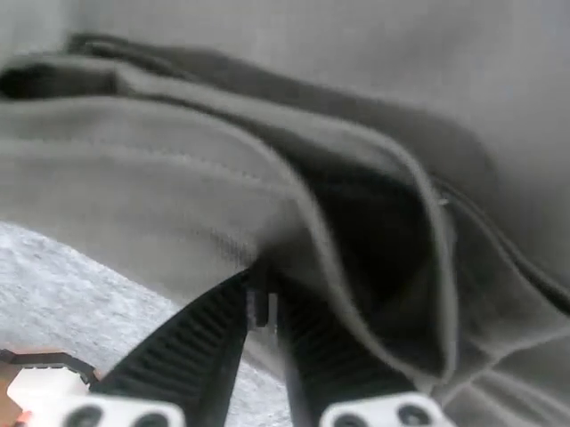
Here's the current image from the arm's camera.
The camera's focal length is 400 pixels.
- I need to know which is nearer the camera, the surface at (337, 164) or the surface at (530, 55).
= surface at (530, 55)
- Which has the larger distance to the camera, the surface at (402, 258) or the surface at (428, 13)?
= surface at (402, 258)
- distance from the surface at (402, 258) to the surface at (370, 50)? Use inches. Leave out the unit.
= 2
